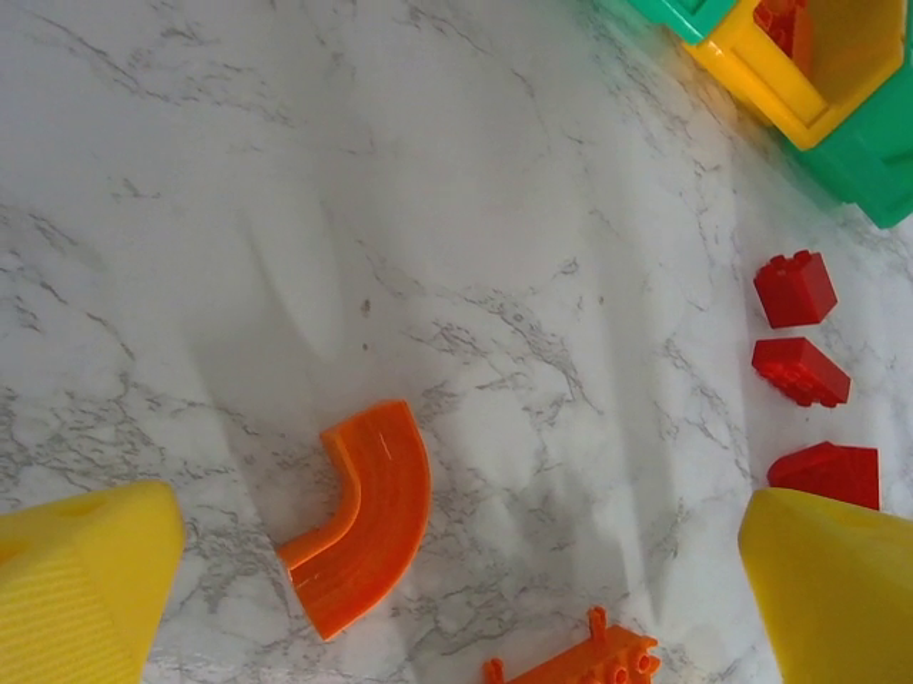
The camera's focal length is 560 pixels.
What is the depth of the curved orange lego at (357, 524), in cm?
20.0
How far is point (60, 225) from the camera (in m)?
0.178
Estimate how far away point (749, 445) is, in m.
0.361
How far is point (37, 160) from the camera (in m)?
0.176
